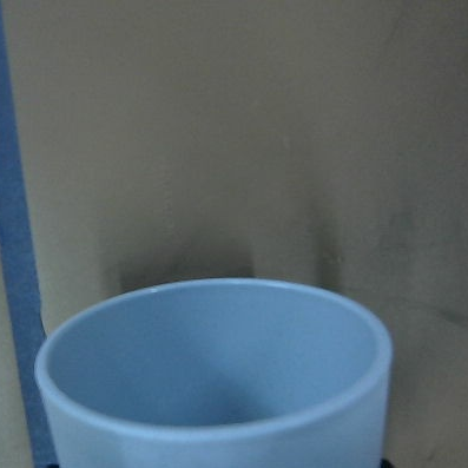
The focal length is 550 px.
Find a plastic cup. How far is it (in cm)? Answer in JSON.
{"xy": [217, 406], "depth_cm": 16.9}
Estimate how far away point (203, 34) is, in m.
0.15
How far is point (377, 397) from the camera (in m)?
0.13
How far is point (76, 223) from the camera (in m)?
0.16
